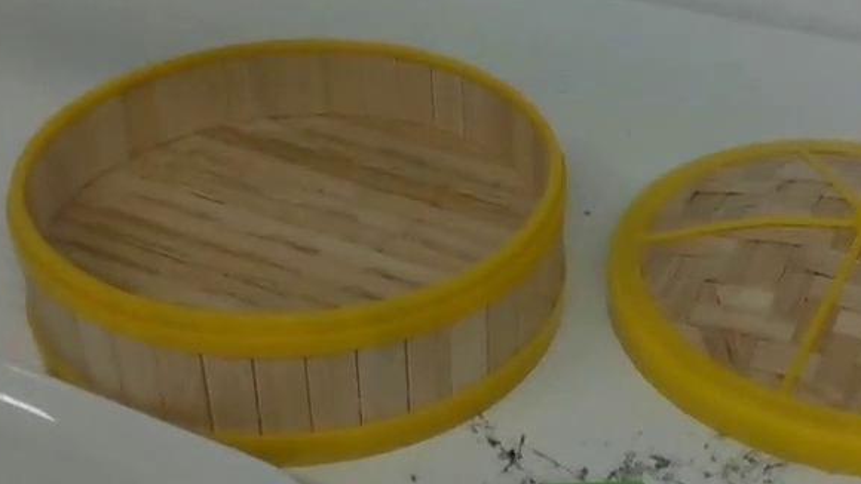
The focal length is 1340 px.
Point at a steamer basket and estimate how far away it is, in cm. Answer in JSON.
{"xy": [287, 202], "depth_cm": 60.0}
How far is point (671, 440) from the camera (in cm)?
52.2
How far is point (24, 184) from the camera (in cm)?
53.2
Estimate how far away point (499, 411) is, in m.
0.534
